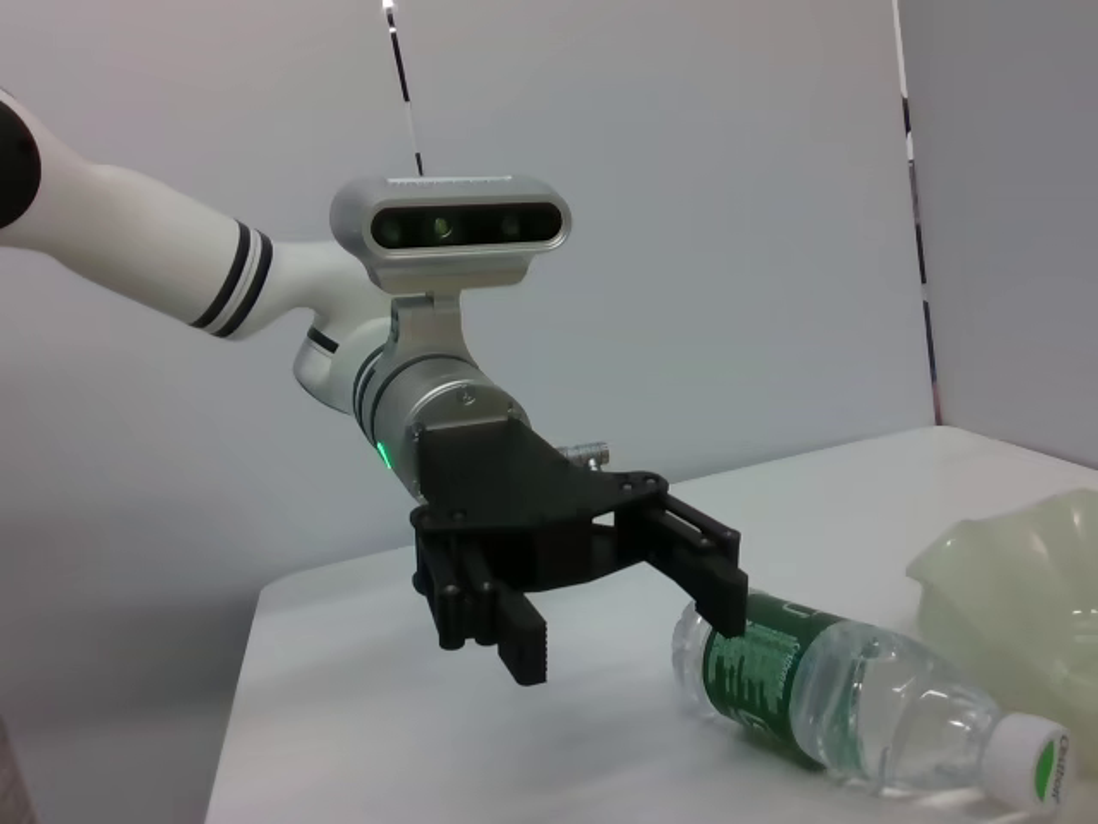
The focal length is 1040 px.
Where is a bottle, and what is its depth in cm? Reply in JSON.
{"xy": [851, 694], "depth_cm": 40.6}
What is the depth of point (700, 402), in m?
0.900
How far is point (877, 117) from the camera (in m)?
0.874
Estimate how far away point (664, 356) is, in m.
0.888
